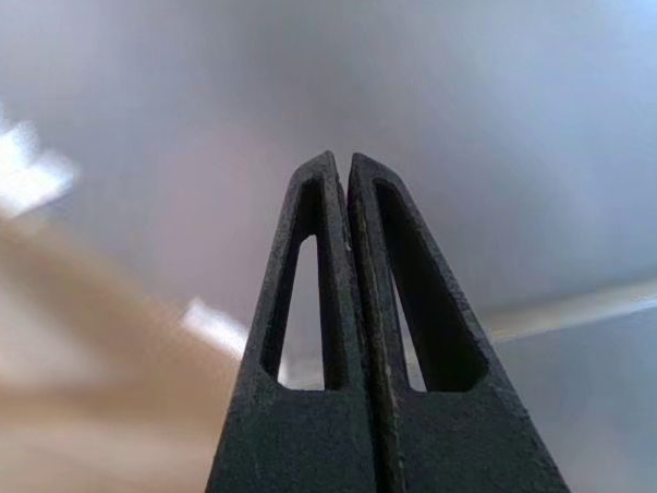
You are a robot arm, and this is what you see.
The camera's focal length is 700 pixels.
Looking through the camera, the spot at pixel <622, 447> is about 56 centimeters away.
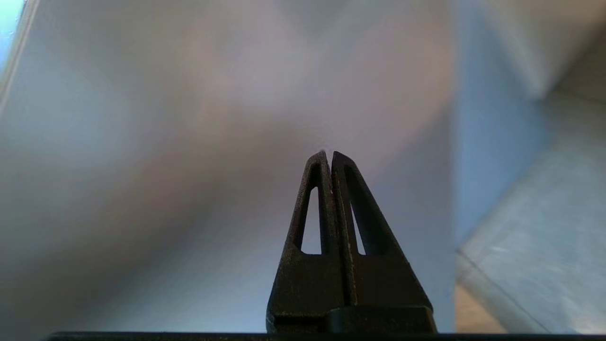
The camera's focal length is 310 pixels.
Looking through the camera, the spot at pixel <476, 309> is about 99 centimeters away.
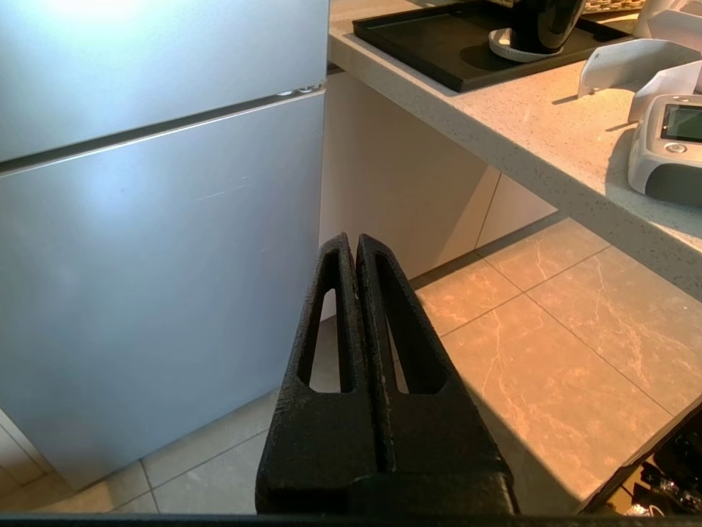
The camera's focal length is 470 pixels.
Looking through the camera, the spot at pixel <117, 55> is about 52 centimeters away.
